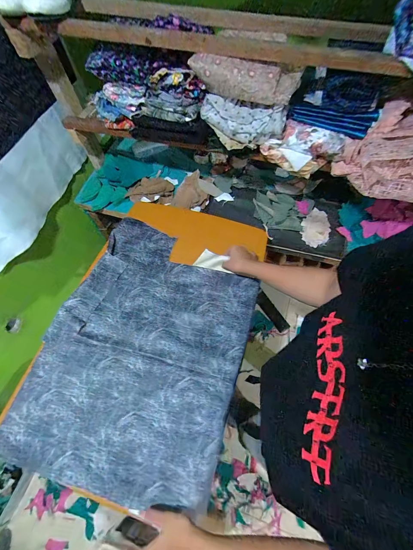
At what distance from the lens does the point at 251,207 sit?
904 mm

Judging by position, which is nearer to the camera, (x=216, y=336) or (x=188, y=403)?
(x=188, y=403)

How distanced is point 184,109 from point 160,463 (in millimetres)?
829

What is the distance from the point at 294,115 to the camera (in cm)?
59.8

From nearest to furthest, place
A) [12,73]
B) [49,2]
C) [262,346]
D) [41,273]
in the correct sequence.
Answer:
[49,2], [12,73], [41,273], [262,346]

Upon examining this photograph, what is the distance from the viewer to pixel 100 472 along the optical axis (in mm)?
490

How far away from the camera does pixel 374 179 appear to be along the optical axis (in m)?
0.590

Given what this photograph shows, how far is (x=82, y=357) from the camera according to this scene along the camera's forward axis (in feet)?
1.989

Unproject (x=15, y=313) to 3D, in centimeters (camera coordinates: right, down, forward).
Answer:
(-73.9, 14.8, 94.2)

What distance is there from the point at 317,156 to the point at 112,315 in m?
0.684

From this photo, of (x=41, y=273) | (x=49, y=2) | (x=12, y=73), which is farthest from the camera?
(x=41, y=273)

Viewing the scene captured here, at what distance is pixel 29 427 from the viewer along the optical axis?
1.753 feet

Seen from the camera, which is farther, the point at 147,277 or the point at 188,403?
the point at 147,277

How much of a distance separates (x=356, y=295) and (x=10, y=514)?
155.3 cm

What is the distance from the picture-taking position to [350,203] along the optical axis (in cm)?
90.0

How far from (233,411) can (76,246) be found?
3.458ft

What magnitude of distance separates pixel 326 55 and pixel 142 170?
0.726m

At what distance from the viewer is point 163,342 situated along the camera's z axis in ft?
1.982

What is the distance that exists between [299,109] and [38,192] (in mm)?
880

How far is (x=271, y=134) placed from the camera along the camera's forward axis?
0.615 meters

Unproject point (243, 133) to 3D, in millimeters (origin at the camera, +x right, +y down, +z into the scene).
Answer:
(96, -364, 627)

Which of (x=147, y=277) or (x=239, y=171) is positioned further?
(x=239, y=171)

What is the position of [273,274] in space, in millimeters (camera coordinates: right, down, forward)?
(146, -1, 533)
